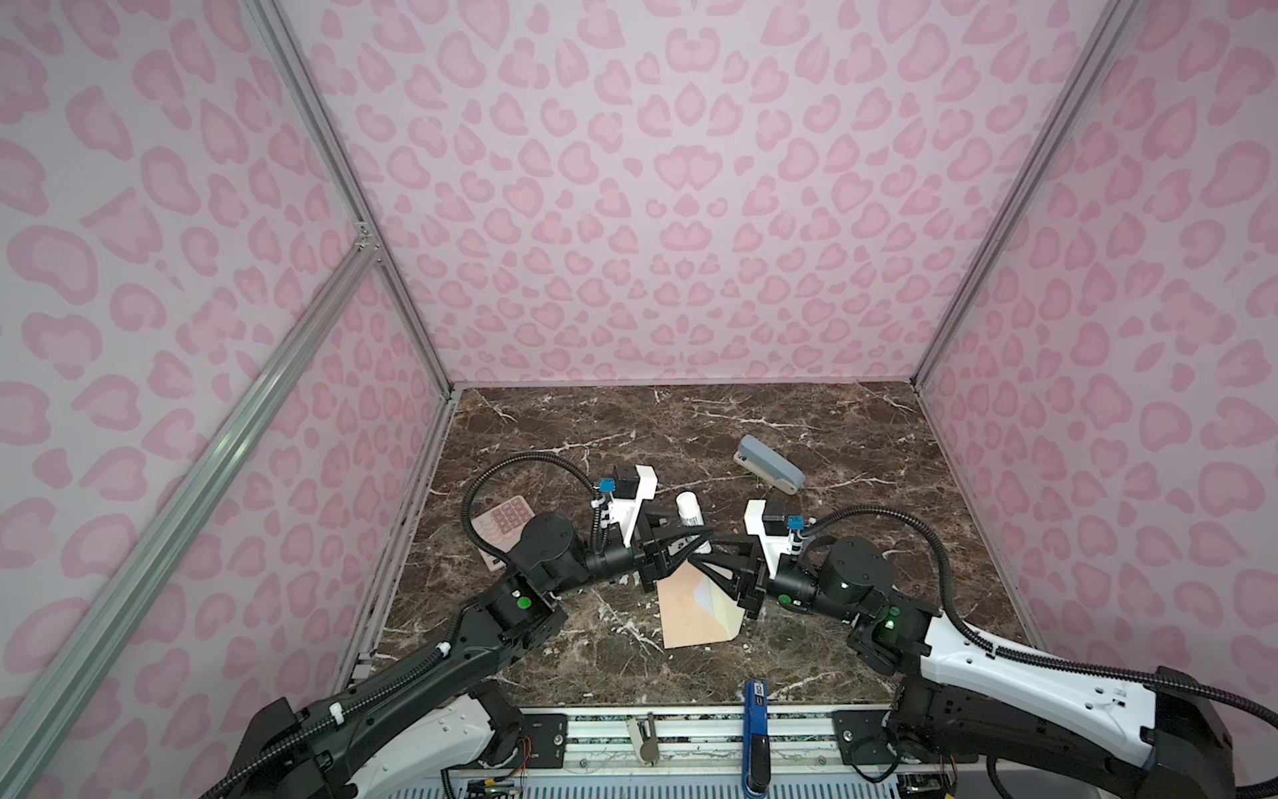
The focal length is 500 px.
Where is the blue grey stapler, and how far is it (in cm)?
(757, 457), 102.6 cm
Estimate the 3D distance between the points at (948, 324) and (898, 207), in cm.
31.8
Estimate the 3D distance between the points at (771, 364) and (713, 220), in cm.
40.9
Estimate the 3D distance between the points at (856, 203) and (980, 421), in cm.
53.2
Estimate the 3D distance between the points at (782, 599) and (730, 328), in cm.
70.1
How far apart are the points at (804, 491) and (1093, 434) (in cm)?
47.5
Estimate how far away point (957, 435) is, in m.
1.147
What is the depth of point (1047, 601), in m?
0.889
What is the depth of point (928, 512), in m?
1.004
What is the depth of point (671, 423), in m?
1.154
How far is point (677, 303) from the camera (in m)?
1.099
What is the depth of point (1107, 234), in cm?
76.1
